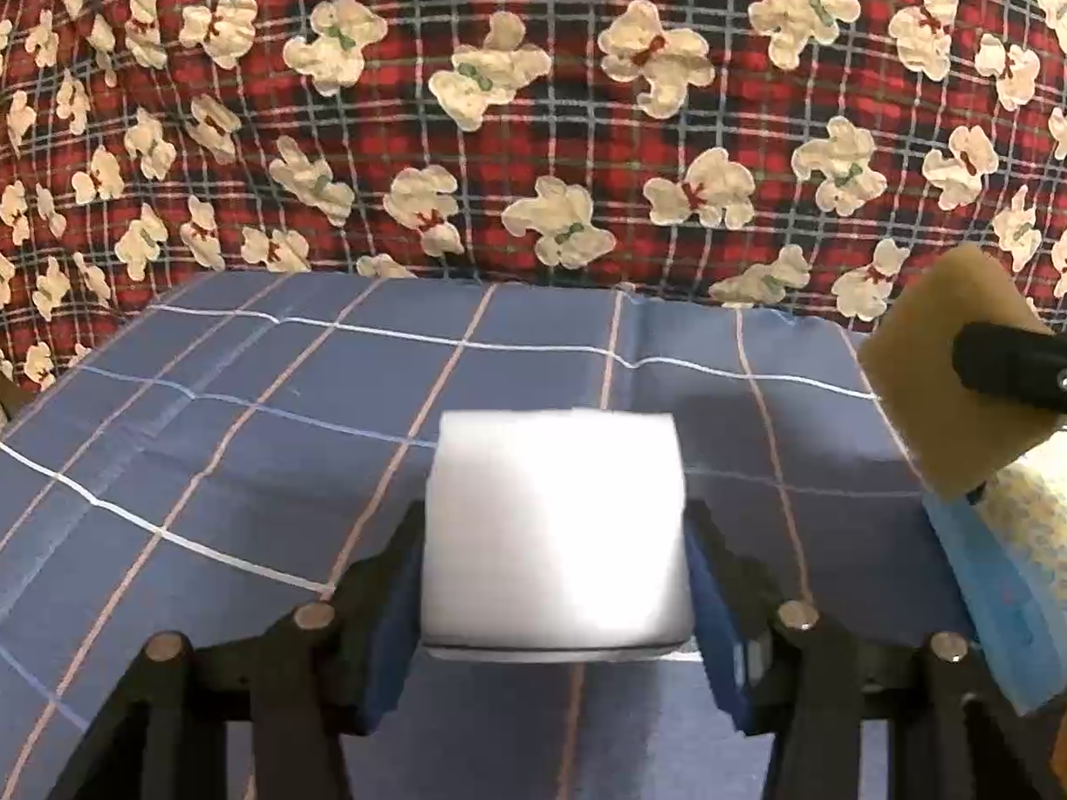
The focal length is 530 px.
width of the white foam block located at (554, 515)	5.2 cm
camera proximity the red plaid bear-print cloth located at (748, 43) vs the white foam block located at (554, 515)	the white foam block
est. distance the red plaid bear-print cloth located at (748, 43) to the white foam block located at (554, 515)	30.7 cm
